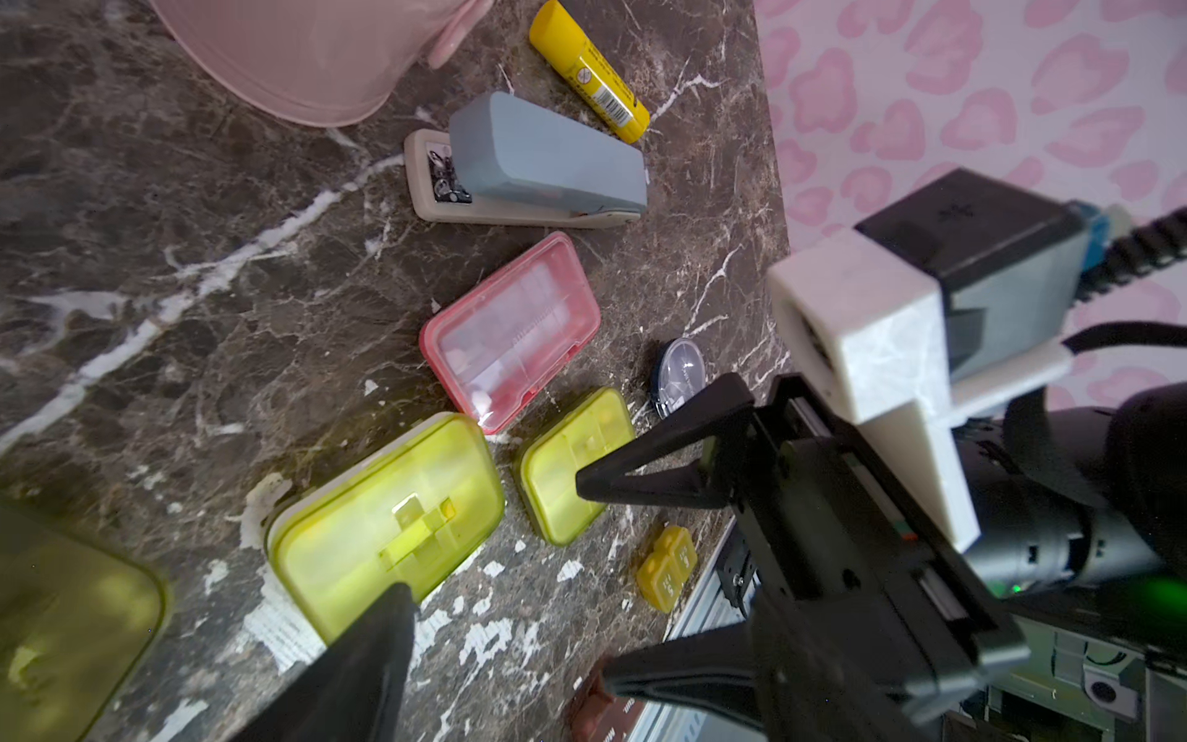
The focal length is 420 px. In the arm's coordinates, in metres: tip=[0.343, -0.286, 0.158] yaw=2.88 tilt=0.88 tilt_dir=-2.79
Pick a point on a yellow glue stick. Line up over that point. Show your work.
Yellow glue stick: pixel (588, 71)
Going straight down, the gripper lands at: (386, 494)
Offset right in the image: about 0.127 m
Offset up in the image: about 0.228 m
Image right, in the arm's axes = (cos(yaw), sin(yaw)) = (cos(2.88), sin(2.88)) = (-0.966, 0.259)
Image up, in the arm's axes = (-sin(yaw), cos(yaw)) = (-0.259, -0.966)
Move = offset right * image right + offset up * image up = 0.127 * (-0.966, 0.259) + 0.228 * (-0.259, -0.966) = (-0.182, -0.187) m
New position = tip + move = (0.343, -0.286) + (-0.182, -0.187) = (0.161, -0.473) m
Length of the move = sqrt((-0.182)^2 + (-0.187)^2) = 0.261 m
Lined up already (within 0.02 m)? 0.261 >= 0.02, so no
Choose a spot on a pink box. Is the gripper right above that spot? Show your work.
Pink box: pixel (510, 330)
Going straight down, the gripper lands at: (386, 494)
Offset right in the image: about 0.068 m
Offset up in the image: about 0.069 m
Image right, in the arm's axes = (cos(yaw), sin(yaw)) = (cos(2.88), sin(2.88)) = (-0.966, 0.259)
Image up, in the arm's axes = (-sin(yaw), cos(yaw)) = (-0.259, -0.966)
Move = offset right * image right + offset up * image up = 0.068 * (-0.966, 0.259) + 0.069 * (-0.259, -0.966) = (-0.084, -0.049) m
New position = tip + move = (0.343, -0.286) + (-0.084, -0.049) = (0.259, -0.335) m
Length of the move = sqrt((-0.084)^2 + (-0.049)^2) = 0.097 m
Lined up (within 0.02 m)? 0.097 >= 0.02, so no
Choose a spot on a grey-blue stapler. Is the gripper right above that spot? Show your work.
Grey-blue stapler: pixel (544, 167)
Going straight down, the gripper lands at: (386, 494)
Offset right in the image: about 0.058 m
Offset up in the image: about 0.137 m
Image right, in the arm's axes = (cos(yaw), sin(yaw)) = (cos(2.88), sin(2.88)) = (-0.966, 0.259)
Image up, in the arm's axes = (-sin(yaw), cos(yaw)) = (-0.259, -0.966)
Move = offset right * image right + offset up * image up = 0.058 * (-0.966, 0.259) + 0.137 * (-0.259, -0.966) = (-0.092, -0.117) m
New position = tip + move = (0.343, -0.286) + (-0.092, -0.117) = (0.251, -0.403) m
Length of the move = sqrt((-0.092)^2 + (-0.117)^2) = 0.149 m
Lined up (within 0.02 m)? 0.149 >= 0.02, so no
